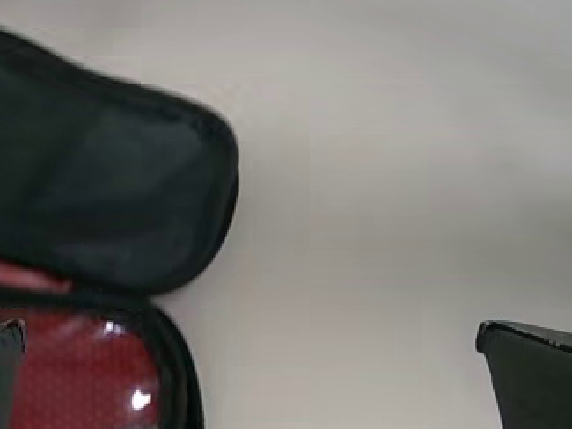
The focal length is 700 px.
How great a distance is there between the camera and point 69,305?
0.235m

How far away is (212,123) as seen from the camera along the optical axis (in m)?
0.314

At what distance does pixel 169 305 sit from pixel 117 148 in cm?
8.0

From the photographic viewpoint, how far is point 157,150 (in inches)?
11.82

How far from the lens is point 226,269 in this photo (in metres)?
0.275

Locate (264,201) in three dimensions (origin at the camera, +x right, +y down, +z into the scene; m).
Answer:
(-0.010, -0.005, 0.301)

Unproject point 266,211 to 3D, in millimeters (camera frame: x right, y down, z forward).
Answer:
(-9, -1, 297)

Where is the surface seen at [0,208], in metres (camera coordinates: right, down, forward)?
(-0.115, -0.003, 0.270)

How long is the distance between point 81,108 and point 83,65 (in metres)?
0.043

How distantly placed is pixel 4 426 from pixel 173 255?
17.5 cm

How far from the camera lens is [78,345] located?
228 mm

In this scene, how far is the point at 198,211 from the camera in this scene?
0.280 metres

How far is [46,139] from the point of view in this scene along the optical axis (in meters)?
0.300

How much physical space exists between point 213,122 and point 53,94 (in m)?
0.078

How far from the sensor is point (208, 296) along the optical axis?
10.47 inches

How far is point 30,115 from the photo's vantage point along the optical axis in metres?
0.311
